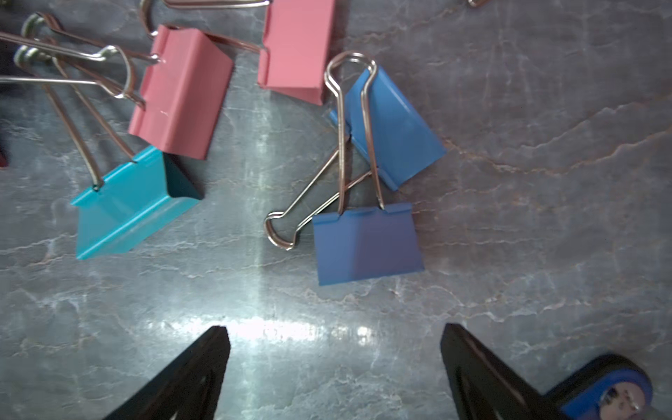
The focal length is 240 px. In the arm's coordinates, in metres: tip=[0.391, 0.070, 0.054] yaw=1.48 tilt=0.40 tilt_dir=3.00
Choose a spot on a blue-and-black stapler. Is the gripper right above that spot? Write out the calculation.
Blue-and-black stapler: at (603, 389)
Spot straight below the gripper: (331, 295)
Error right in the image ≈ 0.160 m
Error up in the image ≈ -0.052 m
Image right, in the arm's axes = (cos(yaw), sin(yaw)) = (cos(1.48), sin(1.48)) = (0.091, 0.996)
Image up, in the arm's axes = (-sin(yaw), cos(yaw)) = (-0.996, 0.091)
Move = error right · image right + error up · image up = 0.160 · (0.091, 0.996) + (-0.052) · (-0.996, 0.091) = (0.066, 0.155) m
New position = tip + move = (0.391, 0.070) + (0.066, 0.155) = (0.457, 0.225) m
Distance to move = √(0.066² + 0.155²) = 0.168 m
Lined up (within 0.02 m)? 0.168 ≥ 0.02, so no
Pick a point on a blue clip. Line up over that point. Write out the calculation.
Blue clip: at (367, 246)
Spot straight below the gripper: (331, 295)
Error right in the image ≈ 0.017 m
Error up in the image ≈ 0.032 m
Image right, in the arm's axes = (cos(yaw), sin(yaw)) = (cos(1.48), sin(1.48)) = (0.091, 0.996)
Image up, in the arm's axes = (-sin(yaw), cos(yaw)) = (-0.996, 0.091)
Move = error right · image right + error up · image up = 0.017 · (0.091, 0.996) + 0.032 · (-0.996, 0.091) = (-0.030, 0.020) m
New position = tip + move = (0.391, 0.070) + (-0.030, 0.020) = (0.361, 0.090) m
Distance to move = √((-0.030)² + 0.020²) = 0.036 m
Already lined up (within 0.02 m)? 0.036 ≥ 0.02, so no
